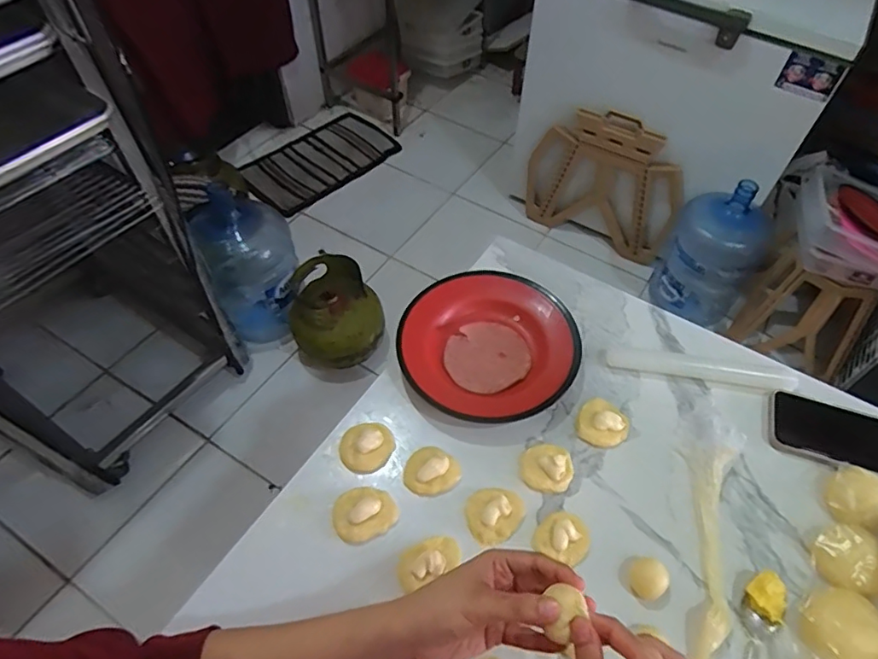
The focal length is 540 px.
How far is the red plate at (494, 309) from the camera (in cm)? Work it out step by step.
Edge pixels: (396, 346), (582, 346)
Physical size ~ 22.3 cm
Size in the image = 582 - 396 = 186 px
Depth = focal length * physical size / size in the image = 540 * 22.3 / 186 = 64.7 cm
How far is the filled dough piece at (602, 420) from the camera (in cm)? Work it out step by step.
Edge pixels: (575, 423), (629, 423)
Physical size ~ 6.0 cm
Size in the image = 629 - 575 = 54 px
Depth = focal length * physical size / size in the image = 540 * 6.0 / 54 = 60.0 cm
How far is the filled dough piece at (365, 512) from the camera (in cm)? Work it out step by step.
Edge pixels: (331, 516), (398, 516)
Physical size ~ 6.7 cm
Size in the image = 398 - 331 = 67 px
Depth = focal length * physical size / size in the image = 540 * 6.7 / 67 = 54.0 cm
